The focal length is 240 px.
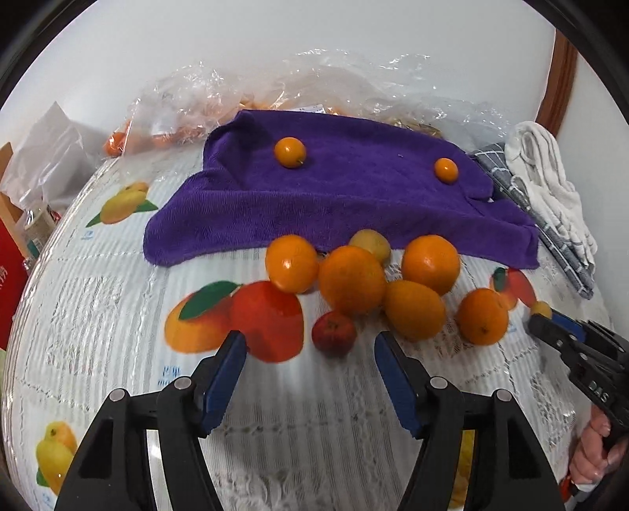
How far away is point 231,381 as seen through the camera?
8.7cm

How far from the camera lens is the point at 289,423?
0.330 feet

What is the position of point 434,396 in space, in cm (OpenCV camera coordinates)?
(3.9, 3.9, 6.2)

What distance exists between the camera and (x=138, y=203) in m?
0.18

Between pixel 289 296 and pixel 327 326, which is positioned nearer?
pixel 327 326

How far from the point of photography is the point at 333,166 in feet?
0.78

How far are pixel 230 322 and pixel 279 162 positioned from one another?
166mm

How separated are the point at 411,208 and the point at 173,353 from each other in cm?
17.7

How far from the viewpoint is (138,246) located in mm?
154

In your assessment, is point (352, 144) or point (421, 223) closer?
point (421, 223)

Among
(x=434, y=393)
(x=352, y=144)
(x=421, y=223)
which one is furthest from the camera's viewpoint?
(x=352, y=144)

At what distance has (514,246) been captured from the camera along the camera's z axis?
18.0 centimetres

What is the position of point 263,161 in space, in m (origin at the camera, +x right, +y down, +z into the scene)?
(-0.049, -0.117, 0.232)

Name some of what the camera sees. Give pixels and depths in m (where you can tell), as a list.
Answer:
- purple towel (354, 196)
- small red fruit (334, 334): 0.117 m

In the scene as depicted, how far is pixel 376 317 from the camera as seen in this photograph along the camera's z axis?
0.14 m

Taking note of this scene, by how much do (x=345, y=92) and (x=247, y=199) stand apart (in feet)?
0.93

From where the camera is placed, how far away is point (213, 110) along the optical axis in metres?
0.24

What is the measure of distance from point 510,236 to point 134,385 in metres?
0.32
